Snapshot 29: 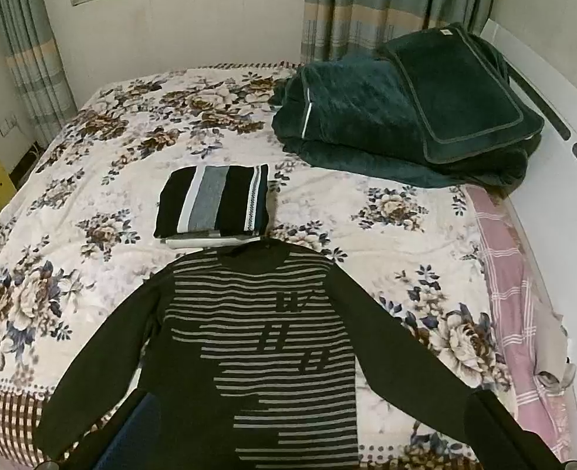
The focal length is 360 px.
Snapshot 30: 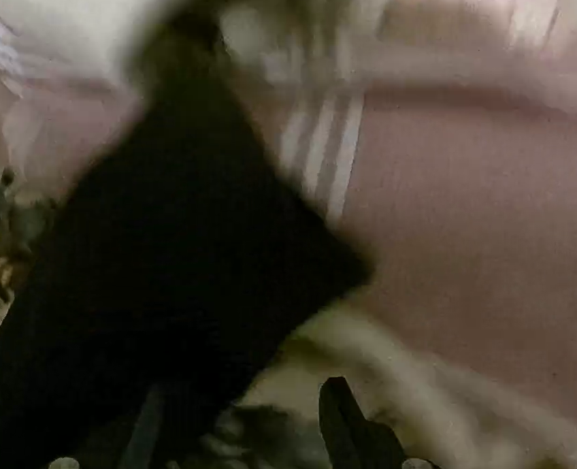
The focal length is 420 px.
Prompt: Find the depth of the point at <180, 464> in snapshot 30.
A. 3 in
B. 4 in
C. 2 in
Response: B

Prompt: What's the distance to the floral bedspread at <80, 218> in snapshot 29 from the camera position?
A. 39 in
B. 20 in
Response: A

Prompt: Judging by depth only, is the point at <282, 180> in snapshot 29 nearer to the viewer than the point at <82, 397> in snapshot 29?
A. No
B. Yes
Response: A

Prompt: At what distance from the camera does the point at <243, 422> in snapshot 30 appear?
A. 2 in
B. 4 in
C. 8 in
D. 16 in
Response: B

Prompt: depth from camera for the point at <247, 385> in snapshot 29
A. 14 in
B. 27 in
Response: B

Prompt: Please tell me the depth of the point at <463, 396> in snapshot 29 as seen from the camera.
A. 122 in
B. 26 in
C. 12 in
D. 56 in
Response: B

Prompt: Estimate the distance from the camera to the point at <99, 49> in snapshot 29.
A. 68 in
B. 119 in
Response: A

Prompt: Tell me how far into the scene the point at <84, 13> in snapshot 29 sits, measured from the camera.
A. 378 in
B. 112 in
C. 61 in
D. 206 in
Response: C

